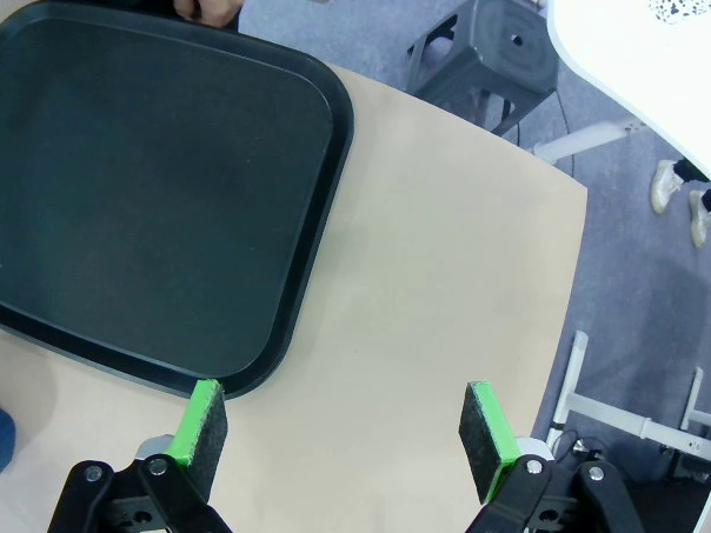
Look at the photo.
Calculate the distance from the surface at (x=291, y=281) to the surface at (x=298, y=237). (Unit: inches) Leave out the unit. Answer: 1.3
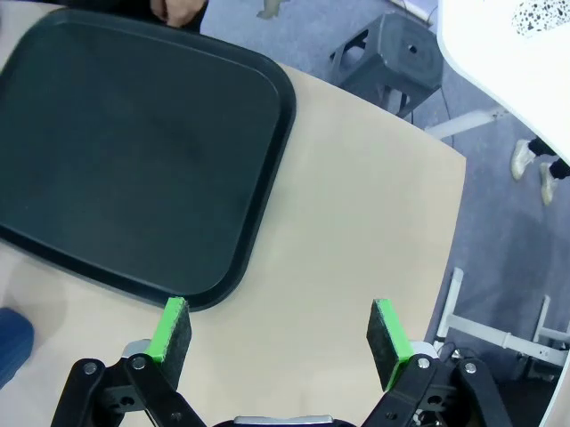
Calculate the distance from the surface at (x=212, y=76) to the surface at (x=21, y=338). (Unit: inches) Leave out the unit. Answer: 13.3
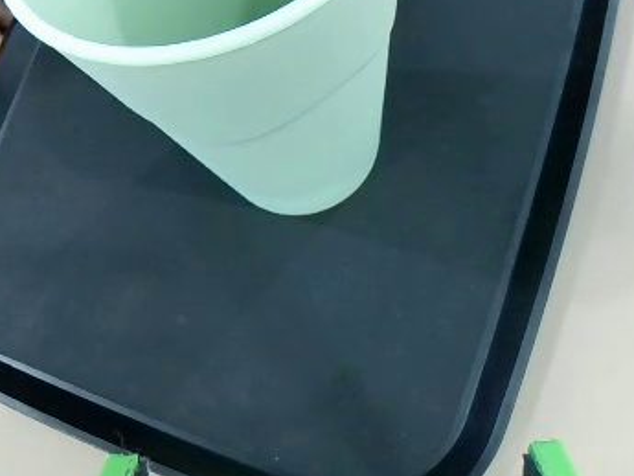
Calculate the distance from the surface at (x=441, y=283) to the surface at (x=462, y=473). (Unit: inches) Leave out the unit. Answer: 2.8
